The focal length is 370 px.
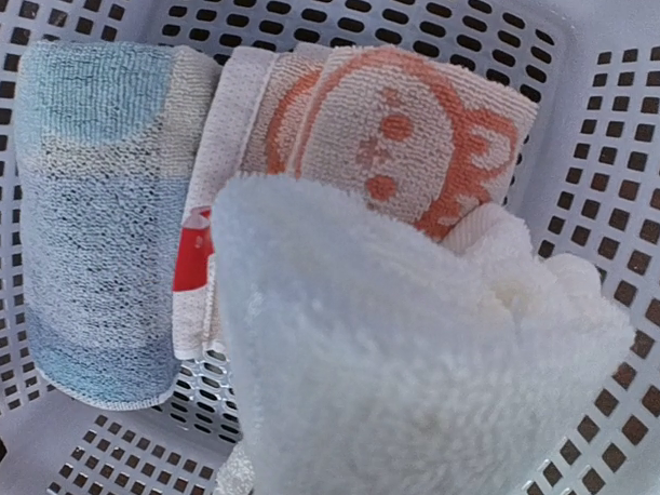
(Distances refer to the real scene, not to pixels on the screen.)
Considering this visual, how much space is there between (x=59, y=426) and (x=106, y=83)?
0.196m

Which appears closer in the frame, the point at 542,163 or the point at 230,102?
the point at 230,102

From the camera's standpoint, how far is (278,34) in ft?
0.448

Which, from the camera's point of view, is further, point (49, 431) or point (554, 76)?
point (49, 431)

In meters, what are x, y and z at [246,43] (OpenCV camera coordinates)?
(-0.036, -0.088, 0.139)

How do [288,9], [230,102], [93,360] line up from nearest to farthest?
[230,102]
[93,360]
[288,9]

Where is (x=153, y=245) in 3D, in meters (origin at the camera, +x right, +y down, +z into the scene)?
(-0.054, 0.000, 0.103)

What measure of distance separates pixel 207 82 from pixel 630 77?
0.487 feet

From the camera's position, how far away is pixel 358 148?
0.272ft

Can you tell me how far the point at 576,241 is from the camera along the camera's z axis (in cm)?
11.6

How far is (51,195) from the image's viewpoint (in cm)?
8.8

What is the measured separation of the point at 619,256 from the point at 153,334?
0.529 feet

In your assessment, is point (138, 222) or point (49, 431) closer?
point (138, 222)

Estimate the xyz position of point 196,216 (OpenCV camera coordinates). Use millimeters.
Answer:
(-40, -9, 104)

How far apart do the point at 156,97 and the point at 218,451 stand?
7.56 inches

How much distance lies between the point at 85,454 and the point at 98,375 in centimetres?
9.9

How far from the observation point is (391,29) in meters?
0.128

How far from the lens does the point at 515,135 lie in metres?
0.084

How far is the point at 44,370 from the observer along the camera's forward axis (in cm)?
12.0

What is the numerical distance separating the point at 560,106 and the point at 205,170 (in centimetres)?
14.2

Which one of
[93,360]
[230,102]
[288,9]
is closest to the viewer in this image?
[230,102]

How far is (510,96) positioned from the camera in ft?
0.268

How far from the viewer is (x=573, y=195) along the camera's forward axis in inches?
4.73
